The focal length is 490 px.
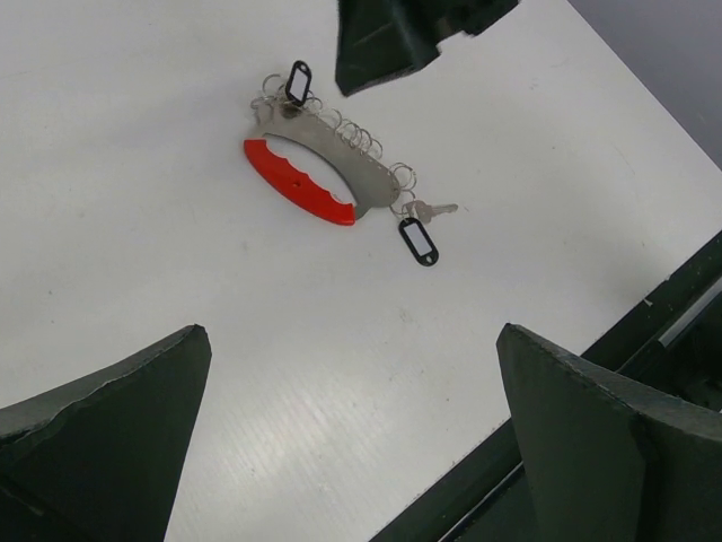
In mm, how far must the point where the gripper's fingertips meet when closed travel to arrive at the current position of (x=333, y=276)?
250

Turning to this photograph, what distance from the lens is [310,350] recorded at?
368 millimetres

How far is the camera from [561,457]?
0.342 ft

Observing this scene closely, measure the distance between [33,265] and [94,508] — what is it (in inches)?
12.34

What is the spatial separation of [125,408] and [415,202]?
381mm

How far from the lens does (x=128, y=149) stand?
0.393 metres

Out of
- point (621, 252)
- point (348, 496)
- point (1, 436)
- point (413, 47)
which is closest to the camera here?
point (1, 436)

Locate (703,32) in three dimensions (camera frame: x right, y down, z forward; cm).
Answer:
(43.2, -30.1, 61.2)

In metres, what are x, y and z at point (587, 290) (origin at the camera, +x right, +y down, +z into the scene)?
(0.218, 0.019, 0.470)

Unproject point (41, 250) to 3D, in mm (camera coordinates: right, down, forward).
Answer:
(-225, -15, 342)

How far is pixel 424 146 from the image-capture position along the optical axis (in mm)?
486

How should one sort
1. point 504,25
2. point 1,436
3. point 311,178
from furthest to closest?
point 504,25, point 311,178, point 1,436

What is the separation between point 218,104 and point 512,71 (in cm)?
34.5

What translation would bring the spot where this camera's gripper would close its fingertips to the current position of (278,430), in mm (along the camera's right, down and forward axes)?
(-56, 91, 188)

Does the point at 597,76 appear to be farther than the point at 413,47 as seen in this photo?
Yes

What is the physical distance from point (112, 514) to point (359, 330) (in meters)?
0.299

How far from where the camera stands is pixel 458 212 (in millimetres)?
463

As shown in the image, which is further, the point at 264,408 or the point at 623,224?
the point at 623,224

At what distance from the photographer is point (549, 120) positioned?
55.8 centimetres

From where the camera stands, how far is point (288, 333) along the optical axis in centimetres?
36.8

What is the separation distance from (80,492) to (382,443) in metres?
0.296

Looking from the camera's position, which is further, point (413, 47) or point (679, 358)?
point (679, 358)

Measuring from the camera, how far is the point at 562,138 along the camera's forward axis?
1.805 feet

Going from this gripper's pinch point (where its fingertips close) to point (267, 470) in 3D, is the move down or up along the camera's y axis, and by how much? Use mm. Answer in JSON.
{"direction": "down", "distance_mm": 113}

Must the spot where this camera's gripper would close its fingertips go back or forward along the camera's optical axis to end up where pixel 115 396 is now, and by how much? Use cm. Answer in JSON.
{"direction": "back", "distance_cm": 5.8}

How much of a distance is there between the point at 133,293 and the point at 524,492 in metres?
0.327

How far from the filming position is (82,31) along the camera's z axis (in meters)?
0.429
